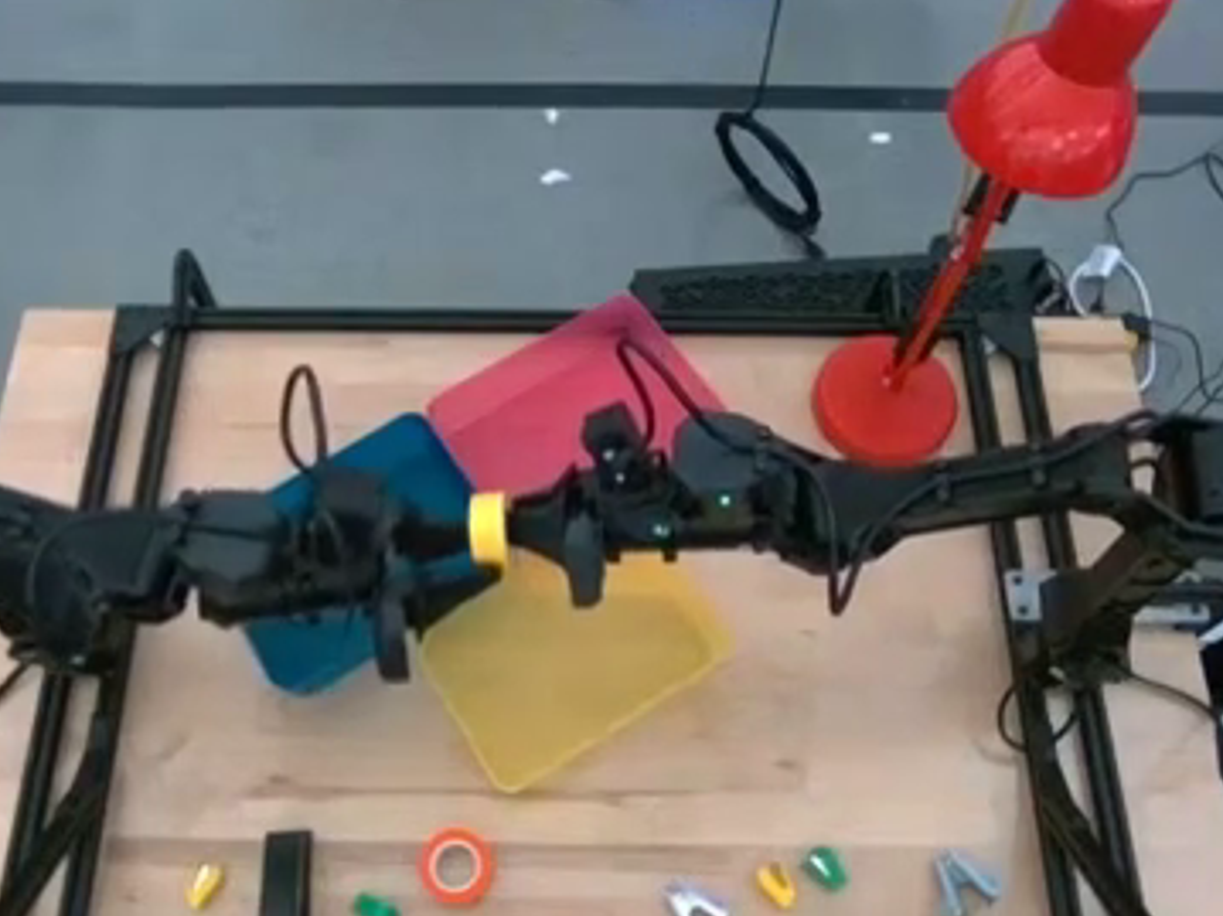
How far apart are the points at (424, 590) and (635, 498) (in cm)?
16.3
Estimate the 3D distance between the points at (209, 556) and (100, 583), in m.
0.11
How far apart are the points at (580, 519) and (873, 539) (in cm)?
20.4
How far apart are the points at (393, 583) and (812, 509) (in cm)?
29.7
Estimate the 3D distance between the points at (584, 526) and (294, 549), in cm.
20.5
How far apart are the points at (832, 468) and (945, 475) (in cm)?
7.8
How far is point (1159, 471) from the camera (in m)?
0.73
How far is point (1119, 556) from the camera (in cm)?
81.4
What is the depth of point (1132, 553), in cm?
78.9
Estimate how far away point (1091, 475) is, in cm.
66.8
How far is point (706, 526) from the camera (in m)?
0.78
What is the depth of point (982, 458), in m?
0.72
